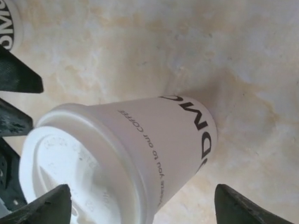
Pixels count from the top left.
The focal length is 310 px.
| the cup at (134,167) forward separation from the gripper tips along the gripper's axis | 0.6 centimetres |
